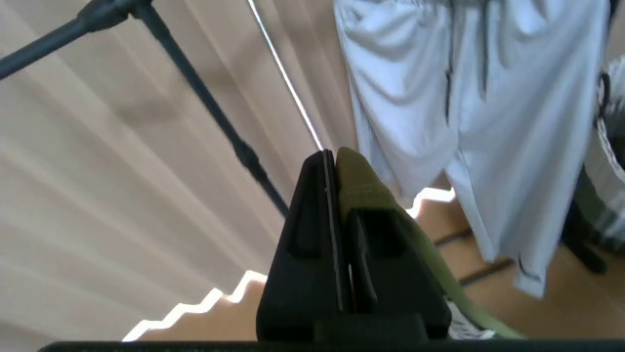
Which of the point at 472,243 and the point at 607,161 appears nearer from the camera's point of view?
the point at 607,161

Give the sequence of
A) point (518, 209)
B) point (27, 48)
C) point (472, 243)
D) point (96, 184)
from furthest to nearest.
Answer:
point (472, 243)
point (96, 184)
point (518, 209)
point (27, 48)

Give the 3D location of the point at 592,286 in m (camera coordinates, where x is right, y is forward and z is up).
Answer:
(0.844, 0.927, -0.320)

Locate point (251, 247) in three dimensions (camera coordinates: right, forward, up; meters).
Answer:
(-0.214, 1.250, -0.273)

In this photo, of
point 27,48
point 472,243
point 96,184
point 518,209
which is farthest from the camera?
point 472,243

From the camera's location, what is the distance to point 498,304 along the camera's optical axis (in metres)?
0.983

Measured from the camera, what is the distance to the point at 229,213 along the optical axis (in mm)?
1088

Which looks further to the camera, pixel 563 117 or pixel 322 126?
pixel 322 126

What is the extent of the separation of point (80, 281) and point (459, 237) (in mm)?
1344

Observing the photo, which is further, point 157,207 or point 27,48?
point 157,207

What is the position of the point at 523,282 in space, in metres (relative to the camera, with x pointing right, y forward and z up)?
(0.505, 0.730, -0.241)

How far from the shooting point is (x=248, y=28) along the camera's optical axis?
707mm

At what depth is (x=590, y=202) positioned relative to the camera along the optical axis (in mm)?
845

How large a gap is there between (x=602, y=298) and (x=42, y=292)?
174.5 cm

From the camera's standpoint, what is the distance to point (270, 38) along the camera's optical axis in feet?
2.365

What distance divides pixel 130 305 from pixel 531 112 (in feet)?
4.727

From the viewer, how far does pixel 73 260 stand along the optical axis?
1022mm

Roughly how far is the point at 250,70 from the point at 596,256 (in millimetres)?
1137

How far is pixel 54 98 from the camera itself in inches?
27.52

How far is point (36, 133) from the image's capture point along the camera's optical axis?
2.410 ft

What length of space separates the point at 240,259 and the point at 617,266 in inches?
48.74

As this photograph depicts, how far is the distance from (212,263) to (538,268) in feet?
3.410

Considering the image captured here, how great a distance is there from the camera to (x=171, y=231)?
1.060 metres
